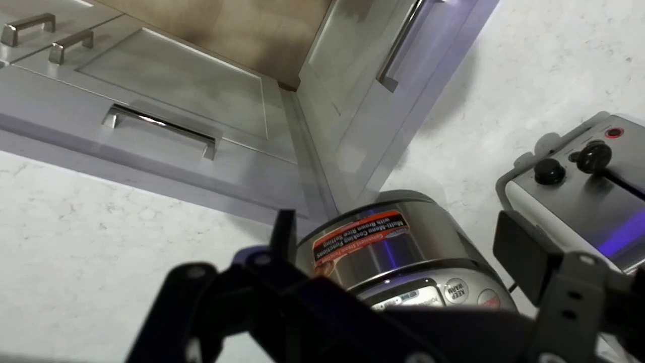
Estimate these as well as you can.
Estimate depth: the small black lever at pixel (595, 157).
Answer: 0.370 meters
Camera-to-pale marbled counter at pixel (126, 227) range?
Answer: 0.404 meters
Could you tell me how far apart the pale marbled counter at pixel (126, 227) and the small black lever at pixel (595, 157) really are?
Answer: 0.494 meters
What's the range from the camera to the surface at (424, 311)?
Answer: 0.096 meters
What is the distance between the camera and the surface at (619, 127)?
Answer: 0.404 meters
Say the depth of the surface at (155, 279).
Answer: 0.446 meters
How much distance lies between the surface at (543, 32) and the surface at (13, 301), point to point?
Answer: 0.652 meters
